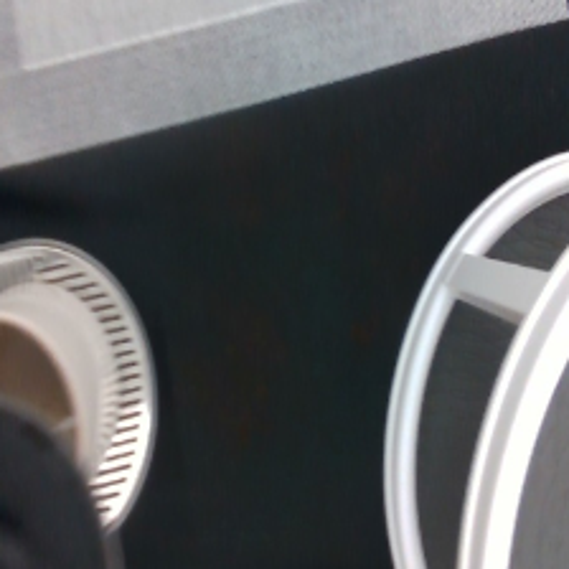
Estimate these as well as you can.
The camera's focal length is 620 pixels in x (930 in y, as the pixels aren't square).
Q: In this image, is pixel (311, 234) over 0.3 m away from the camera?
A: Yes.
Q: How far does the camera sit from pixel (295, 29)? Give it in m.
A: Around 0.447 m.
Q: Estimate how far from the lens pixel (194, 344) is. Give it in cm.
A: Around 45.0 cm.
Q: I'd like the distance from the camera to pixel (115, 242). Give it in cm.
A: Around 43.9 cm.
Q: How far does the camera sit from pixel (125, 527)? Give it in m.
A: Around 0.451 m.
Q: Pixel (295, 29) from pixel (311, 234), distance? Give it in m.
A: Around 0.099 m.
